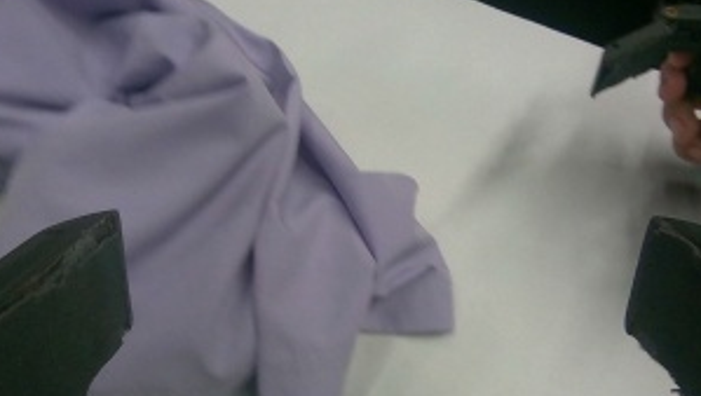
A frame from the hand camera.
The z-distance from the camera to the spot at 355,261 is 0.198 m.
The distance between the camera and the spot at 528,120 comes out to 0.356 m.
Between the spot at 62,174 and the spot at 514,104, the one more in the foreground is the spot at 62,174.
